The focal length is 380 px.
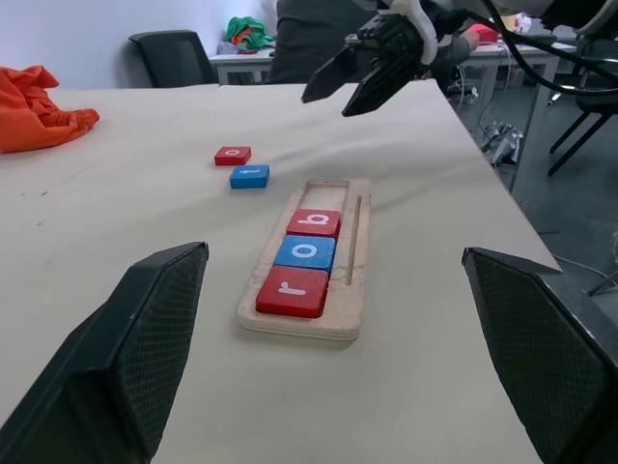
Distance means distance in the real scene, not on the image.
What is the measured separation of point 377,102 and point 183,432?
290mm

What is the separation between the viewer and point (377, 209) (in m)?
0.271

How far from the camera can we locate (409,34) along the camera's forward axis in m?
0.296

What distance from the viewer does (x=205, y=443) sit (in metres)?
0.124

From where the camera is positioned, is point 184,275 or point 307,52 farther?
point 307,52

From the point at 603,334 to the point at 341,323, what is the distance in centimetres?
11.4

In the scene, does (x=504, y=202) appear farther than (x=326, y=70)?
No

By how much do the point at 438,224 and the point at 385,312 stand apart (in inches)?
3.72

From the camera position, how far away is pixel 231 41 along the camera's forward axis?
4.848ft

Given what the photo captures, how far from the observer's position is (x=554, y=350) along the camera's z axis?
66mm

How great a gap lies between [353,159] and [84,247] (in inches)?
9.06

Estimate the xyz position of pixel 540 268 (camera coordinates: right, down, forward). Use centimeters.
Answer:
(4.7, 0.7, 7.7)

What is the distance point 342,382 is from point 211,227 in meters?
0.147

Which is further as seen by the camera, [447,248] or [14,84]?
[14,84]

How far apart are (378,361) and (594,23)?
331 millimetres

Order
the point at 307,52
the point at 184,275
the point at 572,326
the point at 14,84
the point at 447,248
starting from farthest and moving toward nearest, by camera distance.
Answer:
the point at 307,52
the point at 14,84
the point at 447,248
the point at 184,275
the point at 572,326

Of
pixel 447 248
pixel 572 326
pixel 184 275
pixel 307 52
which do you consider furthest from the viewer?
pixel 307 52

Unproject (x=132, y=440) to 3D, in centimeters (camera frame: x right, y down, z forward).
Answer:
(-2.9, 3.5, 6.3)

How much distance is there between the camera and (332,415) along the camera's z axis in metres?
0.136

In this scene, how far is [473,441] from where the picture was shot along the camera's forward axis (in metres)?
0.121

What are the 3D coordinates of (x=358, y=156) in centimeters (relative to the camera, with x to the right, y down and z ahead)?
(4.8, -7.4, 35.9)

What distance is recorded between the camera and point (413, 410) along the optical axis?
0.136 meters

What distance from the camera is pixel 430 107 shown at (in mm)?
505
